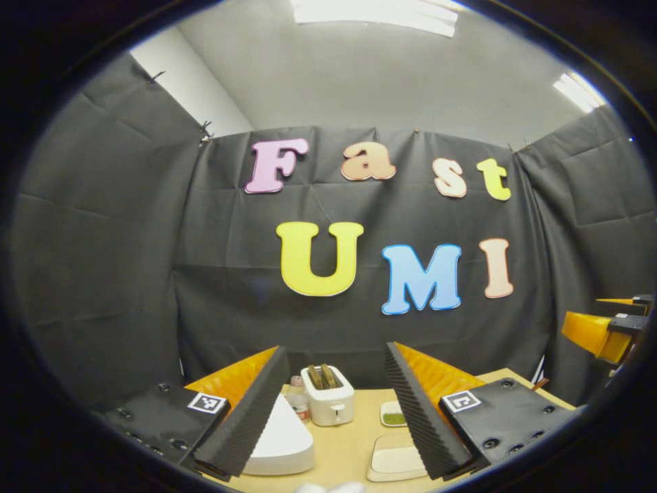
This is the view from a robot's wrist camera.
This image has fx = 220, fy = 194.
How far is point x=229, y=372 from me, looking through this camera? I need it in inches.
~3.9 inches.
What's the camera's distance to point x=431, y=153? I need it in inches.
~38.1 inches.
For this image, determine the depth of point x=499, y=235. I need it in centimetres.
~85.3 centimetres.
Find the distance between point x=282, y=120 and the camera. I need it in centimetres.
~217.0 centimetres.
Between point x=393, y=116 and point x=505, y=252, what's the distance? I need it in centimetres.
~194.4 centimetres.
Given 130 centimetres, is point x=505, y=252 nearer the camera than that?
Yes.
